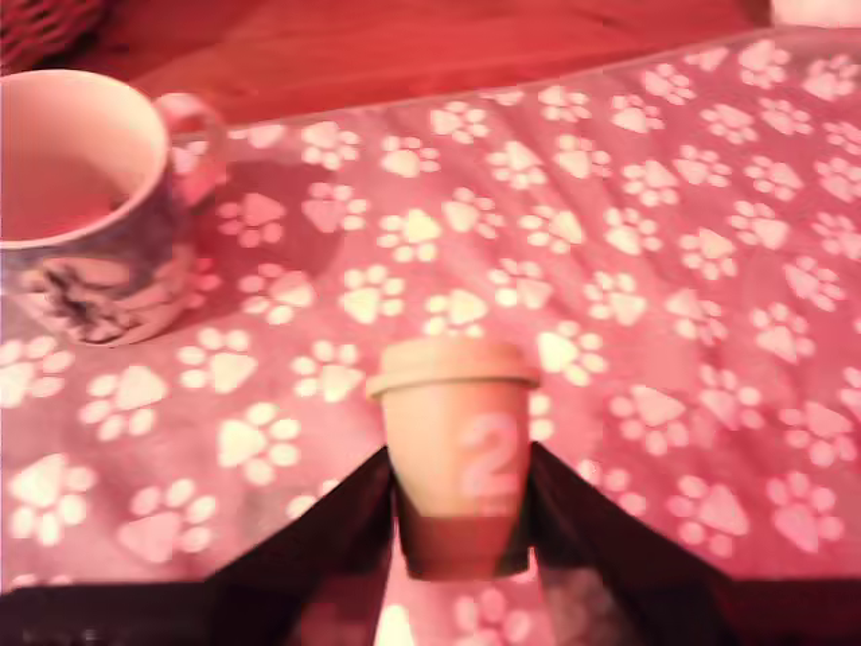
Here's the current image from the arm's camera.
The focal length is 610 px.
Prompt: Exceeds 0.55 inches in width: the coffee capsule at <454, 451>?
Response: Yes

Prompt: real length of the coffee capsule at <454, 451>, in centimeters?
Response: 4.2 centimeters or so.

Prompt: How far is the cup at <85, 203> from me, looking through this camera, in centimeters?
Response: Its depth is about 27.4 centimeters.

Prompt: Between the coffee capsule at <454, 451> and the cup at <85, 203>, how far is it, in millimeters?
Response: Around 245 millimeters, point to point.

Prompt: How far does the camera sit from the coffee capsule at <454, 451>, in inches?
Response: 4.2 inches, roughly.

